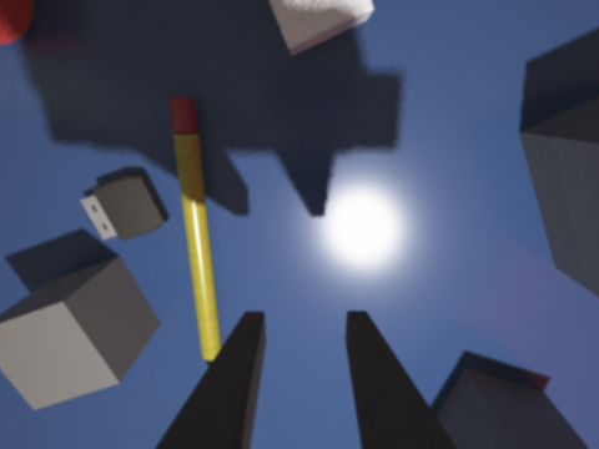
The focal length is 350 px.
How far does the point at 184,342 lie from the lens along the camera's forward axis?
0.19 meters

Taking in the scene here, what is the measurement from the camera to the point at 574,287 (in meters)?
0.17

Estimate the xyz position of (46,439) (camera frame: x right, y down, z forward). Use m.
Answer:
(-0.149, 0.127, 0.213)

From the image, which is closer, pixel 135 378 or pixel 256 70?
pixel 256 70

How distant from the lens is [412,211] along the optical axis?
158 millimetres

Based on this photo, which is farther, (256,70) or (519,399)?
(519,399)

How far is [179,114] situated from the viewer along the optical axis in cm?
13.9

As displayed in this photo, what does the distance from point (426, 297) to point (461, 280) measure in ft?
0.06

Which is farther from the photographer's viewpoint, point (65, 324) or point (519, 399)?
point (519, 399)

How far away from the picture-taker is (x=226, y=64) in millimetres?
141

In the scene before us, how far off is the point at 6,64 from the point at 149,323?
12.4 cm

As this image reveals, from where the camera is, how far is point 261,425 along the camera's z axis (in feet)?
0.67

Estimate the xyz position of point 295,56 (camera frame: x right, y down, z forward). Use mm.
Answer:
(-1, -67, 139)

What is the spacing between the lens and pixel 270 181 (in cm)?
15.6

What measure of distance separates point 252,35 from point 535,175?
0.13m

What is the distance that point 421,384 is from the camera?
0.19 meters

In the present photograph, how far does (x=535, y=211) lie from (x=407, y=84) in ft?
0.28
